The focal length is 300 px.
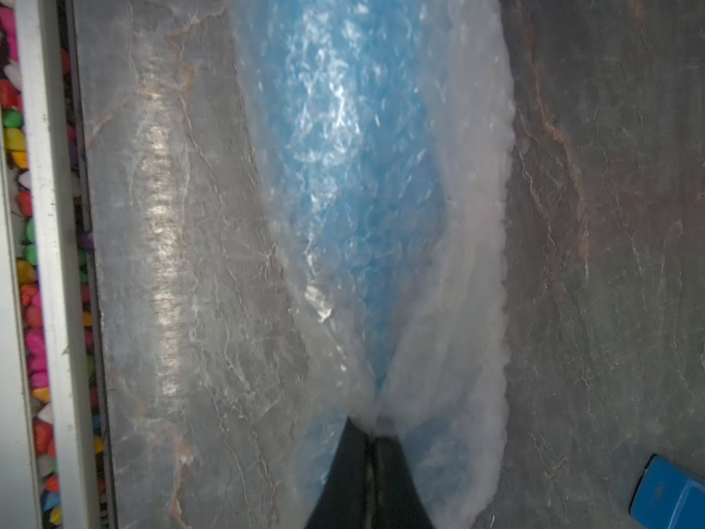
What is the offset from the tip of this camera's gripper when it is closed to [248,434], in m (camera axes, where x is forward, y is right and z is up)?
(0.071, -0.061, -0.038)

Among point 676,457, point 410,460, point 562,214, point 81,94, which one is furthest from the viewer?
point 676,457

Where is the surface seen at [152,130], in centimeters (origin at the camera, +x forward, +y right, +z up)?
(14.5, -9.6, 6.0)

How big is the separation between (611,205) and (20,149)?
0.353 meters

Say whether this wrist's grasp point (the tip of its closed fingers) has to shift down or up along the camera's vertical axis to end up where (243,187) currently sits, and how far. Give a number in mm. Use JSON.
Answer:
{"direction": "up", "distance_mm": 86}

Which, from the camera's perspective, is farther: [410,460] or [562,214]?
[562,214]

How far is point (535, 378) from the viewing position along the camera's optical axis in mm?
208

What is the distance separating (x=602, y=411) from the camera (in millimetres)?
226

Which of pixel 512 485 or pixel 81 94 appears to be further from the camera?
pixel 512 485

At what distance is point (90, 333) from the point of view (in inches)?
5.91

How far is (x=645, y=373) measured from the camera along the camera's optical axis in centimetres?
23.4

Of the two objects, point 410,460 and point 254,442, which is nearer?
point 410,460

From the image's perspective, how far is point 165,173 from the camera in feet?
0.484

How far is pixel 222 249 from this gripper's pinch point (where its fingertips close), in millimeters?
109

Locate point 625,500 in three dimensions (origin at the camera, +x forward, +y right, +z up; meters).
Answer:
(0.240, 0.226, -0.182)

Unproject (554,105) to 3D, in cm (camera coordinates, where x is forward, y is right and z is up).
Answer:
(19.4, 13.9, 10.1)

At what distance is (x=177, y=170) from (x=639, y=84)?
0.319 metres

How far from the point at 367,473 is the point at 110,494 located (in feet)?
0.524

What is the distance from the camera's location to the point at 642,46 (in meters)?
0.208

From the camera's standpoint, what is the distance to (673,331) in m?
0.238

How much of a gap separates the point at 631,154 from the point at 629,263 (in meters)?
0.077

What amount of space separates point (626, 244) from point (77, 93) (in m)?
0.350

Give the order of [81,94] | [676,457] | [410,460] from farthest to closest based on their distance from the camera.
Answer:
[676,457] → [81,94] → [410,460]

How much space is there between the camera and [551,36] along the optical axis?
0.621ft

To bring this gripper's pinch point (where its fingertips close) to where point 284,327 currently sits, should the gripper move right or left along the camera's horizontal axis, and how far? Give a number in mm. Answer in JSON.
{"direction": "left", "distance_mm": 42}

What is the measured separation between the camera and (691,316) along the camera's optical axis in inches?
9.52

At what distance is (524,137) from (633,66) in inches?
4.42
